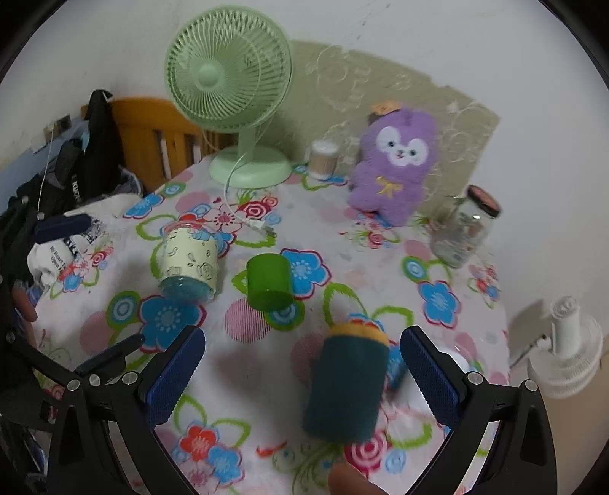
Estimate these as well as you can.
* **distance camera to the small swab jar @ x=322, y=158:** 17.3 in
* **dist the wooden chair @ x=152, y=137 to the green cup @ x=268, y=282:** 27.8 in
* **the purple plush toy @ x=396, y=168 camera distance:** 13.6 in
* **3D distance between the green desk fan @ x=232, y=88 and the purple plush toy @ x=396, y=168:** 11.1 in
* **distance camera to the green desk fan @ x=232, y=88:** 9.6 in
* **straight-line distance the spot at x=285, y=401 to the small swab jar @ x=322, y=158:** 16.6 in
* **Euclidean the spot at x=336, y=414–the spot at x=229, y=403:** 4.1 in
